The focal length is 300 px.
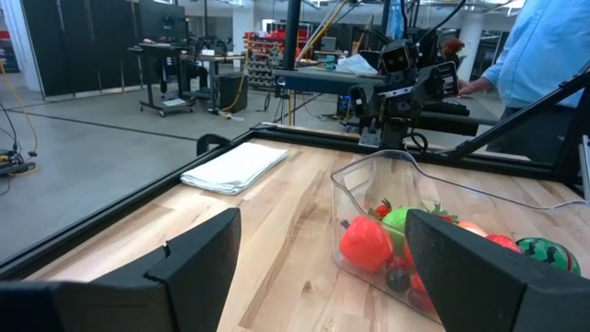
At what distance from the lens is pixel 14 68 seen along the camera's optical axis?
419.7 centimetres

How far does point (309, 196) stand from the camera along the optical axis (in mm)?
533

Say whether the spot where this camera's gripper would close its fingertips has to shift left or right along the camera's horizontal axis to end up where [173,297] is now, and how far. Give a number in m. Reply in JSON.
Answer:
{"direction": "left", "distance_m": 0.035}

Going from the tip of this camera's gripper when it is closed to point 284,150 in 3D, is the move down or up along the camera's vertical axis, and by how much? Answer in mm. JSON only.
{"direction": "up", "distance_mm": 61}

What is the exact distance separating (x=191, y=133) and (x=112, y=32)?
2520mm

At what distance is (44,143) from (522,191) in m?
3.686

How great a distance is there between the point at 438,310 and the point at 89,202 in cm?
241.4

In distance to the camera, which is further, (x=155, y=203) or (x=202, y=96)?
(x=202, y=96)

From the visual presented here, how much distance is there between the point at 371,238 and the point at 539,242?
0.187m

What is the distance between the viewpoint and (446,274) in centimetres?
8.2

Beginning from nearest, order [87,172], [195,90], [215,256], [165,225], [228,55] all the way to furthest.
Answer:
[215,256] → [165,225] → [87,172] → [228,55] → [195,90]

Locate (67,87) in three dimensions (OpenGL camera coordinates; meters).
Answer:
(-3.353, 1.195, -4.308)

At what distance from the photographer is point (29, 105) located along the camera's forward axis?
12.557ft

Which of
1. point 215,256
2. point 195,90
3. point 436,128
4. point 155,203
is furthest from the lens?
point 195,90

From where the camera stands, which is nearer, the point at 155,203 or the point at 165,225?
the point at 165,225

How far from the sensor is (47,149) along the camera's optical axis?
8.954ft

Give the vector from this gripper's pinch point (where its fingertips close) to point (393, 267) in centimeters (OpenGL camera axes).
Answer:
(9.5, -8.9, -21.6)

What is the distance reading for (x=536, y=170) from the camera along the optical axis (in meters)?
0.690

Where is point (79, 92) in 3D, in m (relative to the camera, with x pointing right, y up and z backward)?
(-3.265, 1.145, -4.428)

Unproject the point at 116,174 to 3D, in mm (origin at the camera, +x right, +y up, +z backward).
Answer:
(-1451, -46, -2378)

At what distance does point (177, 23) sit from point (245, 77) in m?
1.471

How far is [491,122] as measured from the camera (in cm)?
97.9

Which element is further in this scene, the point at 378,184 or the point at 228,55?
the point at 228,55

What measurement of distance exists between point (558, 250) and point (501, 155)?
0.539 m

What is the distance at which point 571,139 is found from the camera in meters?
0.649

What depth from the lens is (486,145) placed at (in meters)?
0.801

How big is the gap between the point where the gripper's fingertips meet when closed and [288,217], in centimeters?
37.2
